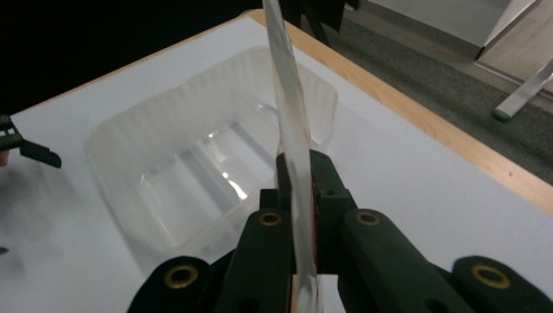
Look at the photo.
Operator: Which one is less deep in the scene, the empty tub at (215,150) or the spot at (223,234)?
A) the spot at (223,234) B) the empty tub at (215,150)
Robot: A) the spot at (223,234)
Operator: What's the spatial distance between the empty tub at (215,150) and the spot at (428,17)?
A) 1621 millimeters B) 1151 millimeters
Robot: A) 1621 millimeters
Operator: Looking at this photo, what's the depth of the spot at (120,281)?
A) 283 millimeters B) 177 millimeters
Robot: A) 283 millimeters
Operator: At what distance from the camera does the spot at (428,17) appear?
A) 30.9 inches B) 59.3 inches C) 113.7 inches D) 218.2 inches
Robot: B) 59.3 inches
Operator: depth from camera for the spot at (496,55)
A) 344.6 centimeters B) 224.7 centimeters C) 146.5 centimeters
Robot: C) 146.5 centimeters
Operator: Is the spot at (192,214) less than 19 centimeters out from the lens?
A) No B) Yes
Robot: A) No
